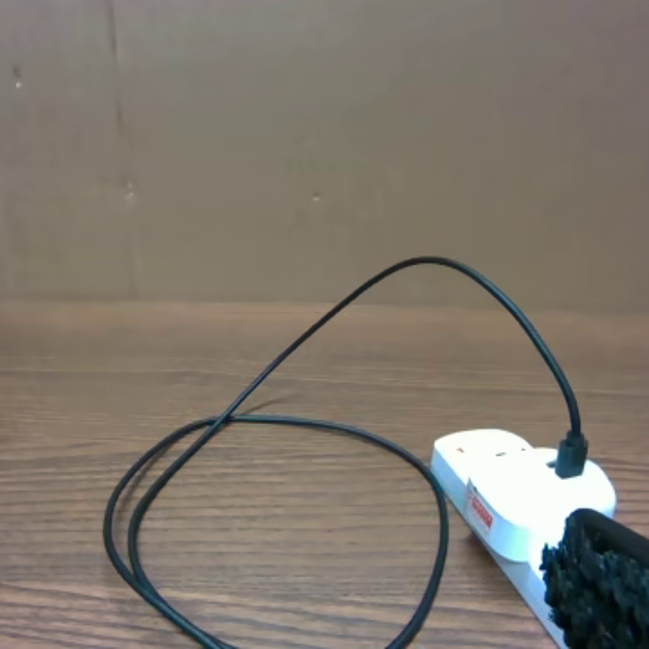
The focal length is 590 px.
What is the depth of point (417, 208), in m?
0.586
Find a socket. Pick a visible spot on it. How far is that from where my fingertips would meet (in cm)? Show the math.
Where the fingertips would meet: pixel (276, 536), depth ≈ 9.5 cm
Socket: pixel (511, 496), depth ≈ 29.1 cm
Ahead = object depth - fingertip depth = 29.1 - 9.5 = 19.6 cm
Right of the fingertips ≈ 11.7 cm
Down from the fingertips ≈ 5.3 cm
Distance = sqrt(ahead^2 + right^2 + down^2) = sqrt(19.6^2 + 11.7^2 + 5.3^2) = 23.4 cm
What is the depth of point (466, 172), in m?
0.569
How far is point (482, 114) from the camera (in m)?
0.546
